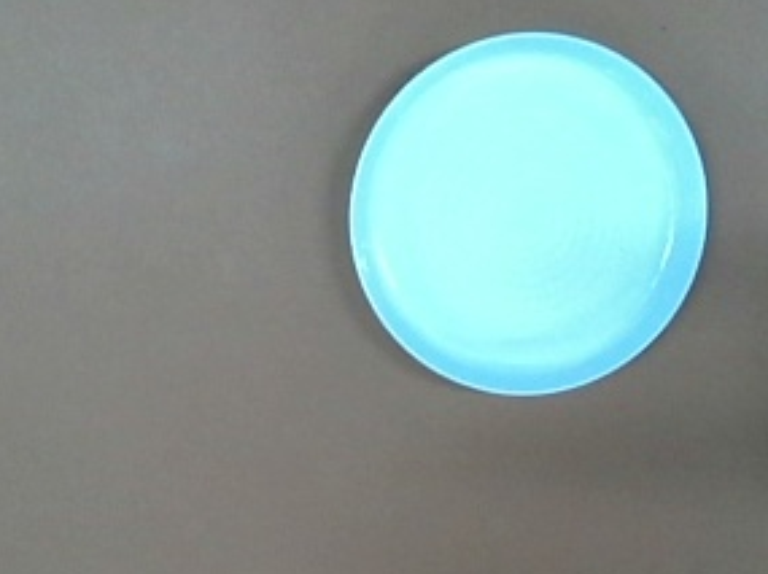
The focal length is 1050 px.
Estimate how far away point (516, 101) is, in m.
0.543
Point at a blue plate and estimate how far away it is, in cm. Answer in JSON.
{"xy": [529, 181], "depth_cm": 55.4}
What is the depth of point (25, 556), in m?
0.611
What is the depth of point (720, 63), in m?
0.543
